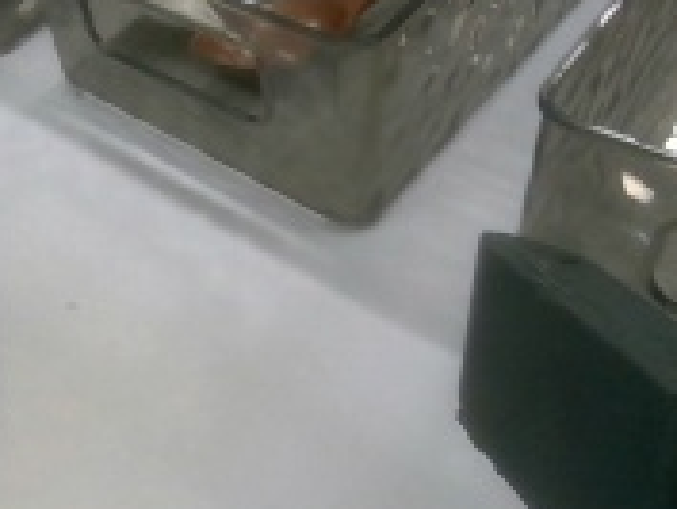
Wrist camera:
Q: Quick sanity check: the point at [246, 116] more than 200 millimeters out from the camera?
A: yes
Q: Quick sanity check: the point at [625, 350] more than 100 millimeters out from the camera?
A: no
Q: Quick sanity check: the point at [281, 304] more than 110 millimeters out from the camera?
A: yes
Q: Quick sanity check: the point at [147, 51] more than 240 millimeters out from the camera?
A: yes
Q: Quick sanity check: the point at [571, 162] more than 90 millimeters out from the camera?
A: yes
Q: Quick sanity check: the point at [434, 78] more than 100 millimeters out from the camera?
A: yes
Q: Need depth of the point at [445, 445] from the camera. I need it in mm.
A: 233 millimeters
